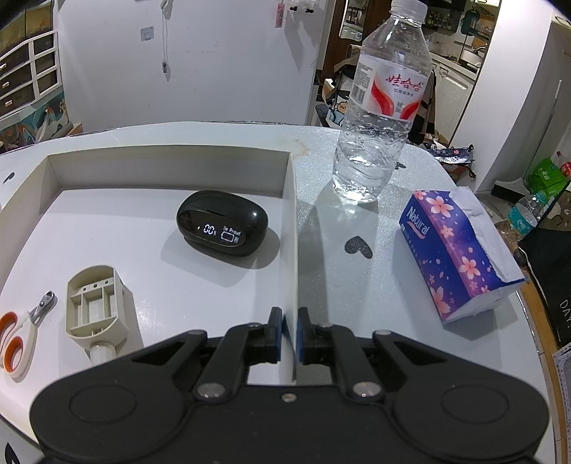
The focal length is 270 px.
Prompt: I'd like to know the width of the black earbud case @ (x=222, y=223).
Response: about 0.050 m

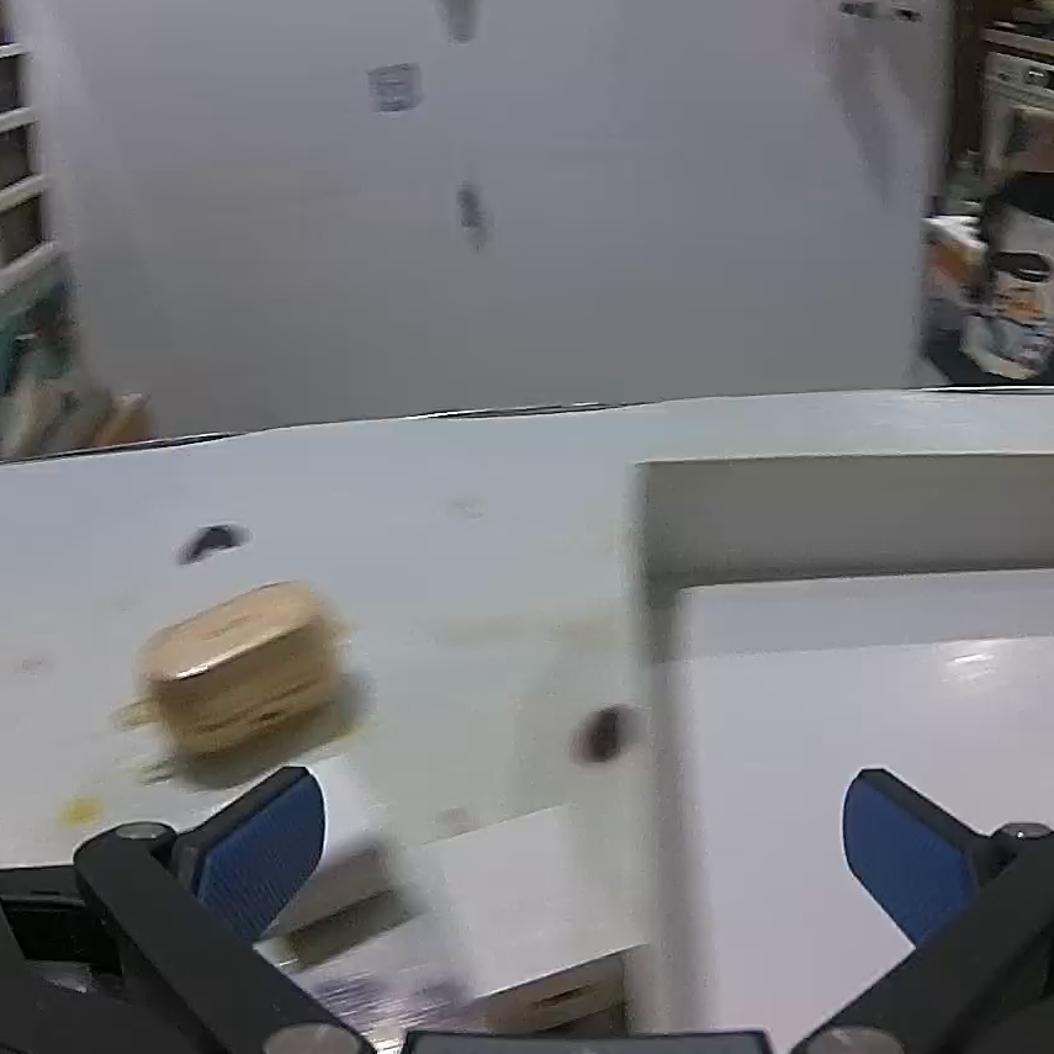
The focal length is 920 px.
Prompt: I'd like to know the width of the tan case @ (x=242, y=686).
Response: about 0.047 m

